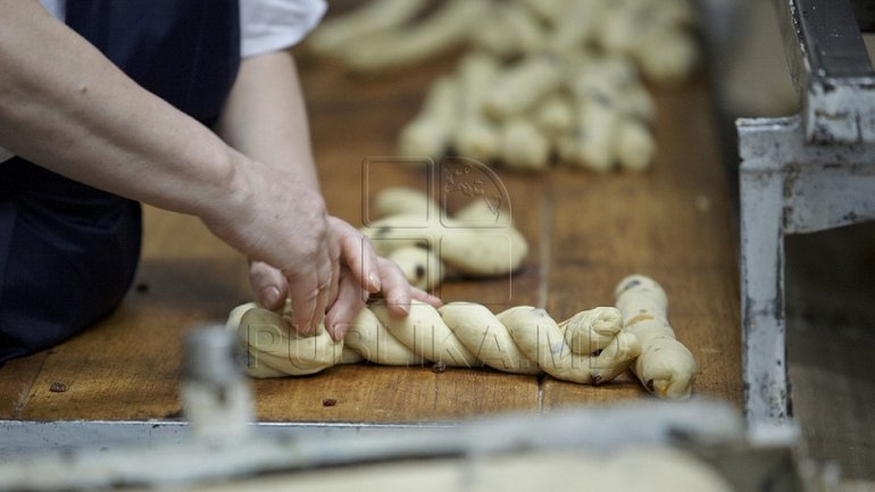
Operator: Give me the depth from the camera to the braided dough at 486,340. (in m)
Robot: 1.48
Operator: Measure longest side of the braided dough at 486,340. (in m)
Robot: 0.38
